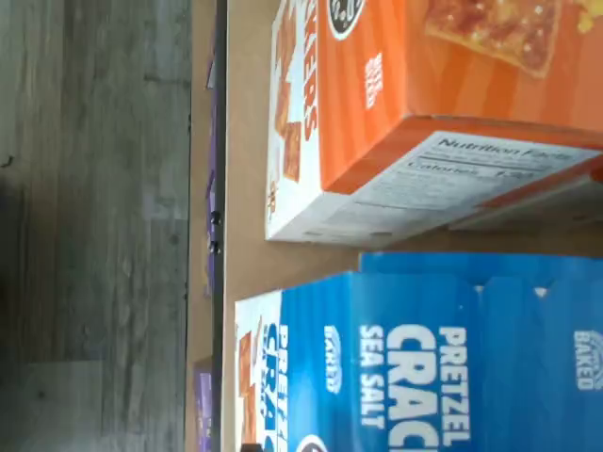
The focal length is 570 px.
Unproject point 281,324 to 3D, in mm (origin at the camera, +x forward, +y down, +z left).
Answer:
(193, 30, 10)

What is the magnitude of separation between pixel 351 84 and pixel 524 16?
5.3 cm

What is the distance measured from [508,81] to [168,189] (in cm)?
95.4

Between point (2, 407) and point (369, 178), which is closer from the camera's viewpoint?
point (369, 178)

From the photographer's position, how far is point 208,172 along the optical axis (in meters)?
0.941

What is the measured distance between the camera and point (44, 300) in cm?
96.5

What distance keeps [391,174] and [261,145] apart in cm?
17.7

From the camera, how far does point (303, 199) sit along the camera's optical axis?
0.796 feet

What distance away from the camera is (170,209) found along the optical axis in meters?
1.038

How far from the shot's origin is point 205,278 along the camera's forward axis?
2.867ft

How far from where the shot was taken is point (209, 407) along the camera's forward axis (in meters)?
0.735

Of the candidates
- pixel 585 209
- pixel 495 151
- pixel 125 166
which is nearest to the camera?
pixel 495 151

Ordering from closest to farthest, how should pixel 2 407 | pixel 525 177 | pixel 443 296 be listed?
pixel 443 296
pixel 525 177
pixel 2 407

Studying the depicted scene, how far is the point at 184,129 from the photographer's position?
1068mm

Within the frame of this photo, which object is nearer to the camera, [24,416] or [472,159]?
[472,159]

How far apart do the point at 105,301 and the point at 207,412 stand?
352 mm

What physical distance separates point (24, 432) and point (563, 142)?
99.9 cm

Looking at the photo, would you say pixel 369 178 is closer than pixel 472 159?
No

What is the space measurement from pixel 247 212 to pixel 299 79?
10.7 cm

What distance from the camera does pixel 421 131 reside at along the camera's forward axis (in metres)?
0.147

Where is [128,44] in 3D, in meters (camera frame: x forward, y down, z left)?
(1.070, -0.358, 0.338)

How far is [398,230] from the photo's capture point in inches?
11.11

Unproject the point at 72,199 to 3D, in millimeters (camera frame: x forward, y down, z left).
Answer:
(1001, -65, 416)
